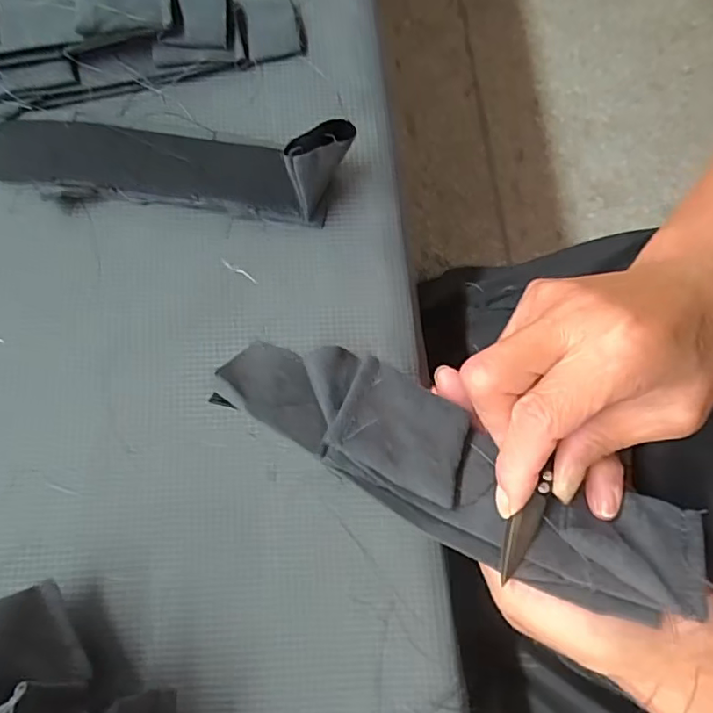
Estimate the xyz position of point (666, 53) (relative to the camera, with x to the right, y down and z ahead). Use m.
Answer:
(0.690, -0.674, 1.278)

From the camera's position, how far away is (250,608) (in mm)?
272

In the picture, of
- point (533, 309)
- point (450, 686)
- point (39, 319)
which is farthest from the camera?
point (39, 319)

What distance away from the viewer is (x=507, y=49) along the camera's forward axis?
1332 mm

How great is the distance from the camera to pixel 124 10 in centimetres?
32.6

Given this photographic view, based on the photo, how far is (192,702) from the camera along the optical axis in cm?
26.0

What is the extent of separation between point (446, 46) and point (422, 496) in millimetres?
1433

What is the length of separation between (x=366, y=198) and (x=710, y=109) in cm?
135.5

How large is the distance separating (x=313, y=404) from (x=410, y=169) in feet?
3.704

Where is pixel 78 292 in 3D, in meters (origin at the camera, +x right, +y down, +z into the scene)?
(-0.150, -0.035, 0.310)

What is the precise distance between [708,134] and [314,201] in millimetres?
1352

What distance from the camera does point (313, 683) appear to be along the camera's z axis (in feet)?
0.866

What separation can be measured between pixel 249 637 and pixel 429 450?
0.437 ft

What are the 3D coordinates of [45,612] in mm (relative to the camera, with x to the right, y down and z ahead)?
(-131, 108, 243)

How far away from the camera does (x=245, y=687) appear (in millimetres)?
263

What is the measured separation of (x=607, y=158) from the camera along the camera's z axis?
1.242 meters

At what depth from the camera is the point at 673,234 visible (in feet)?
0.788

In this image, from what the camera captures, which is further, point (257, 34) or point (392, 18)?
point (392, 18)

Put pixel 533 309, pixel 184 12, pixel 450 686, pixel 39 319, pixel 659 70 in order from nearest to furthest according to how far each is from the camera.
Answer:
1. pixel 533 309
2. pixel 450 686
3. pixel 39 319
4. pixel 184 12
5. pixel 659 70

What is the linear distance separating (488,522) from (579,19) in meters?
1.501

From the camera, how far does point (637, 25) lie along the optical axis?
49.74 inches

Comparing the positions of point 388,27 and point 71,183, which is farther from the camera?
point 388,27

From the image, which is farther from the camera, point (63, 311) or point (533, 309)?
point (63, 311)
